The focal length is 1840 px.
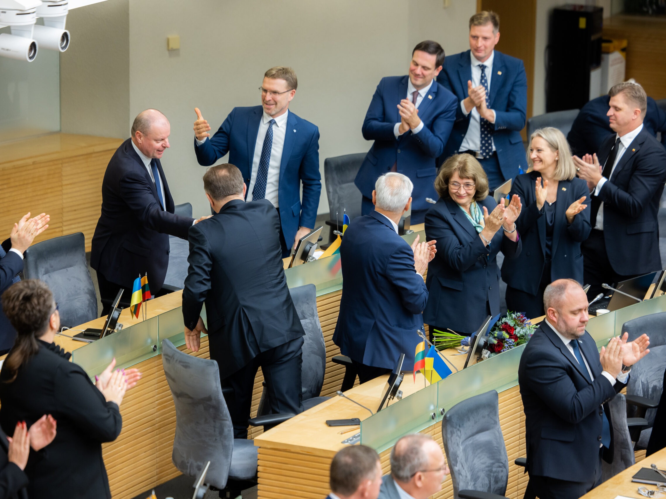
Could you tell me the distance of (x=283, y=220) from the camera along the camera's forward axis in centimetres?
1201

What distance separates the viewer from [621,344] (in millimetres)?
7945

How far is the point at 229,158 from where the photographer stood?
478 inches

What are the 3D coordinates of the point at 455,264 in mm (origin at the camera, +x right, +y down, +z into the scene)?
(667, 83, 9971)

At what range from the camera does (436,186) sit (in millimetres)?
10260

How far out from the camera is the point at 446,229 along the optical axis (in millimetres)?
10080

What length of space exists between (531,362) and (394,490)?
1.54 metres

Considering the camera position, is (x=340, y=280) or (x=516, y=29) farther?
(x=516, y=29)

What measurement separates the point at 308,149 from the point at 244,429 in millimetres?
2996

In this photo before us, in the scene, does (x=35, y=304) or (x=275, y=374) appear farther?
(x=275, y=374)

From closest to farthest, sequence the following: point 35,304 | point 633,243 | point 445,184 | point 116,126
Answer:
point 35,304
point 445,184
point 633,243
point 116,126

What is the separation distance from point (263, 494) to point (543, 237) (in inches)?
135

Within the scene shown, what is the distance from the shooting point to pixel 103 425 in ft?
21.9

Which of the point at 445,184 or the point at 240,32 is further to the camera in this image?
the point at 240,32

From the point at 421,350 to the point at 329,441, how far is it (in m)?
0.80

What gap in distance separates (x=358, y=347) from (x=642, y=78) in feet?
55.4

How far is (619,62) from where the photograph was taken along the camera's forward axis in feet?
82.1

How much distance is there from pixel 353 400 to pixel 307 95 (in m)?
9.87

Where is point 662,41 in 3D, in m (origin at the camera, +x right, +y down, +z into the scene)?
(4.46, -2.82, 24.86)

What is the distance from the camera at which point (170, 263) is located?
12.4 metres

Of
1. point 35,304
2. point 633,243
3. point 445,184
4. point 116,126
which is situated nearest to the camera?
point 35,304

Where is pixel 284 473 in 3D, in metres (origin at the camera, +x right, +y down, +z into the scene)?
(-0.21, 0.98, 8.02)

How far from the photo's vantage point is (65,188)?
50.7 ft
